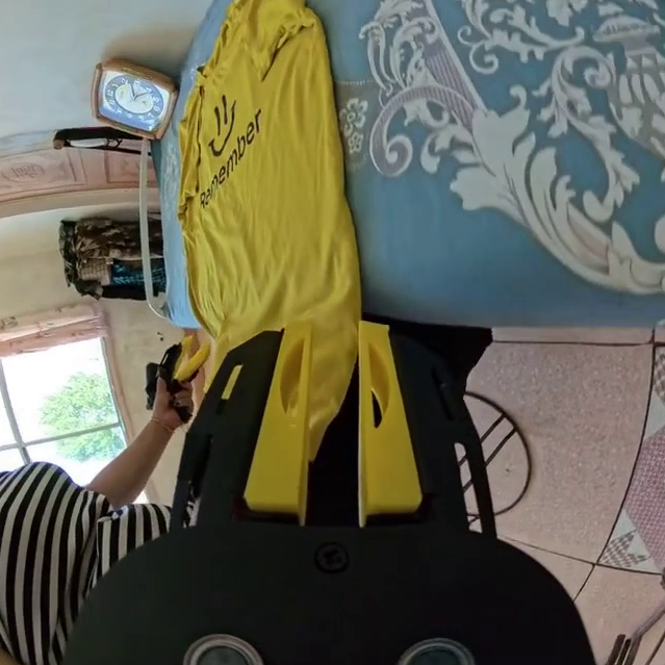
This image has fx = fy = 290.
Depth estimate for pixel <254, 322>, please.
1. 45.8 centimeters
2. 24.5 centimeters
1.
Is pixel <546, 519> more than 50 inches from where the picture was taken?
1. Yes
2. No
2.
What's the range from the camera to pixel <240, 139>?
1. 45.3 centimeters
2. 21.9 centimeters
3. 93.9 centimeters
1.
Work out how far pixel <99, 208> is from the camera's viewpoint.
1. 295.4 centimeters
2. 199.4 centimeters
2.
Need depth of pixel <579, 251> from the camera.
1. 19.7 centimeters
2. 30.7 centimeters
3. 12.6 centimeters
3.
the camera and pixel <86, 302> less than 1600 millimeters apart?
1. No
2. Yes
1.
